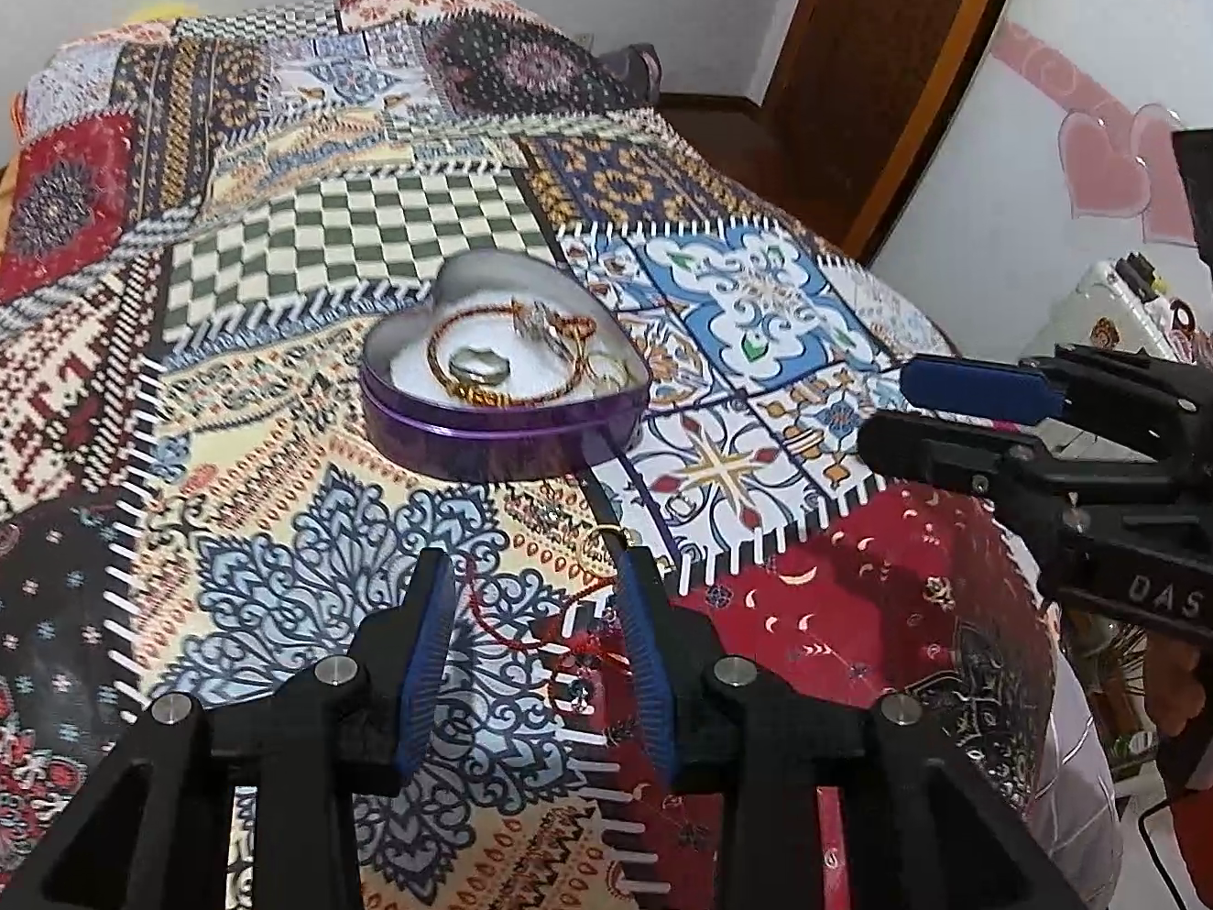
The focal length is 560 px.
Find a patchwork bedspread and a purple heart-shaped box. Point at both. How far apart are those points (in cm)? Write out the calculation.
Patchwork bedspread: at (142, 496), depth ≈ 17.2 cm
Purple heart-shaped box: at (427, 438), depth ≈ 17.7 cm
Difference in the image plane ≈ 11.6 cm
Depth difference = 17.7 - 17.2 = 0.5 cm
Distance = √(difference in the image plane² + depth difference²) = √(11.6² + 0.5²) = 11.6 cm
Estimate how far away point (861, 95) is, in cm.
144.4
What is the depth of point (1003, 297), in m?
0.821
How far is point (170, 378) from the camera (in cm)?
21.1
